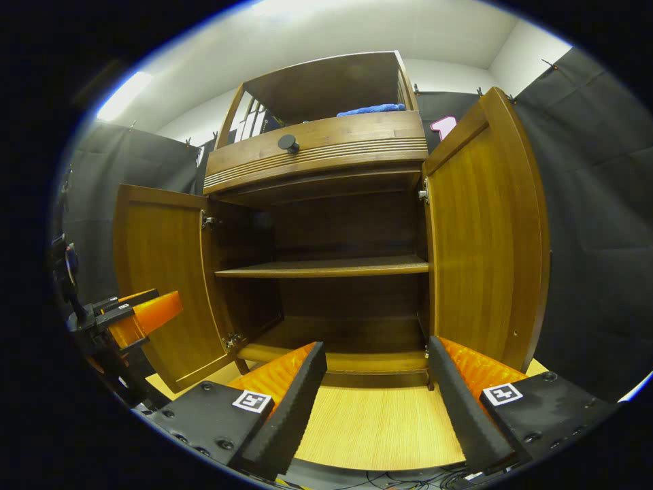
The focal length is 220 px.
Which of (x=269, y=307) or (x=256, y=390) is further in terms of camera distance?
(x=269, y=307)

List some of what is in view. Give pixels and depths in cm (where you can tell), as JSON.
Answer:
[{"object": "blue cloth", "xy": [369, 109], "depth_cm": 43.7}, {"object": "pale wood floor", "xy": [376, 425]}]

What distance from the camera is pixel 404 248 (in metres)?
0.720

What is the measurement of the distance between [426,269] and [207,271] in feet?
1.726

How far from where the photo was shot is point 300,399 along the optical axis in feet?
0.269

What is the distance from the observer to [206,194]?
0.501 m

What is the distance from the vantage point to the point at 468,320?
0.218 metres

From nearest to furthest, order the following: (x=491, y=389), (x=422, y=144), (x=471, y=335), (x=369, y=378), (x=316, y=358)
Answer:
(x=491, y=389), (x=316, y=358), (x=471, y=335), (x=422, y=144), (x=369, y=378)

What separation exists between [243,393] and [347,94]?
969 millimetres

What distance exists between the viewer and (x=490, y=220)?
16.3 cm

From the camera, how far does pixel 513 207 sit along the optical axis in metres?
0.118

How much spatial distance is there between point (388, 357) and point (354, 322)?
294mm

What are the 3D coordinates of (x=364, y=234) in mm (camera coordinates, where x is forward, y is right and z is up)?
(744, 130, 42)

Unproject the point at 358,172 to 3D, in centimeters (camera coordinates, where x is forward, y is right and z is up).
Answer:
(42.3, 6.0, 17.0)

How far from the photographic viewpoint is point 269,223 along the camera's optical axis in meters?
0.797

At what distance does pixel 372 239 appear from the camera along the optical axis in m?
0.740

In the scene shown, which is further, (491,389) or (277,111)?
(277,111)

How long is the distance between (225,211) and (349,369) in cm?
58.2
